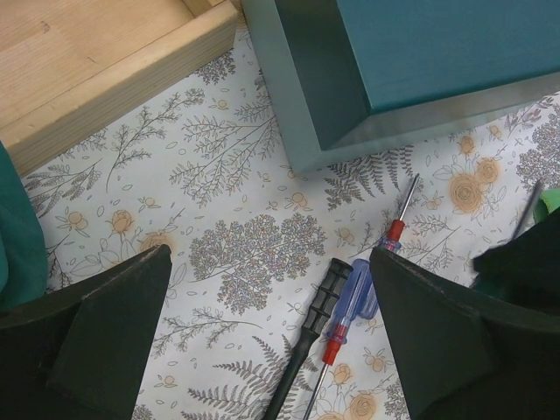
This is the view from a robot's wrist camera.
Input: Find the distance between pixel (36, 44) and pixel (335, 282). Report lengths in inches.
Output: 13.6 inches
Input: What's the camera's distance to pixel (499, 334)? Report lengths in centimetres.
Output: 6.6 centimetres
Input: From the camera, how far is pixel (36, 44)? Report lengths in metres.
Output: 0.300 metres
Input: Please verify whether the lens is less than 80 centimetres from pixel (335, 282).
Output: Yes
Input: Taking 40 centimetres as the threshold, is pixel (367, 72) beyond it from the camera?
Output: No
